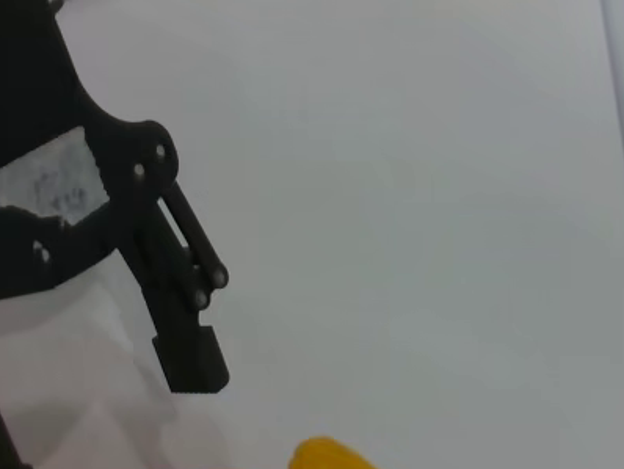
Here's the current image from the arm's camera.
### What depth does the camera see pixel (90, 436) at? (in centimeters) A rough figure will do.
Looks like 28 cm.

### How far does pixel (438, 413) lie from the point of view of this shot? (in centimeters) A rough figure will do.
About 37 cm.

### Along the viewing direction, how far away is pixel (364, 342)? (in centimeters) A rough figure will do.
Its depth is about 36 cm.

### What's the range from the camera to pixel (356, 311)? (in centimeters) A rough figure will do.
Around 36 cm.

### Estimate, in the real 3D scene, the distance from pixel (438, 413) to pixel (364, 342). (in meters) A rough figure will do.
It's about 0.04 m.

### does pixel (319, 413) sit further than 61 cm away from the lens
No.

